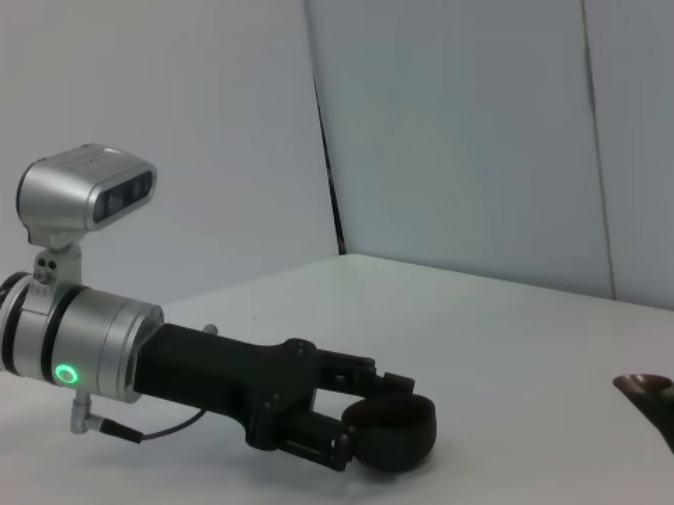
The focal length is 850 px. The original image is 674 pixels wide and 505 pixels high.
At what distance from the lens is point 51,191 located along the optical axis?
1.401 feet

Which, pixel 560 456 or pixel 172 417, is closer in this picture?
pixel 560 456

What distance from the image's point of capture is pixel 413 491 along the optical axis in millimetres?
439

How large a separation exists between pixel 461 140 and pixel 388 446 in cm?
40.5

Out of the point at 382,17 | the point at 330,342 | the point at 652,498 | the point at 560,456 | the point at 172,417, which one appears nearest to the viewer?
the point at 652,498

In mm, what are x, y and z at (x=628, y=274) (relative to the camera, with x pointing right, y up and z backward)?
(225, -17, -673)

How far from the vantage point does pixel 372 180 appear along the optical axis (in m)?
0.93

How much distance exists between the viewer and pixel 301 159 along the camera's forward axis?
96.8 centimetres

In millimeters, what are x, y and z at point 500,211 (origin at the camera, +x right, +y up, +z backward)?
(147, 38, -774)

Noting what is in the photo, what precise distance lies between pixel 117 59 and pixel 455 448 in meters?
0.55

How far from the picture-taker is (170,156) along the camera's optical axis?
88.6cm

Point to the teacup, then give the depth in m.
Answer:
(396,434), 0.449 m

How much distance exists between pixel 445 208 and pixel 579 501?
457 mm

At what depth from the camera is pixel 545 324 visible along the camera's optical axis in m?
0.67

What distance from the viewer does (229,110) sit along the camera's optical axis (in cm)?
91.2

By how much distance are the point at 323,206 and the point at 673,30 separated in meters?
0.49

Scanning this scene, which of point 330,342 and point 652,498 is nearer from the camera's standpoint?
point 652,498

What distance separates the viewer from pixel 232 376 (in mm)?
450
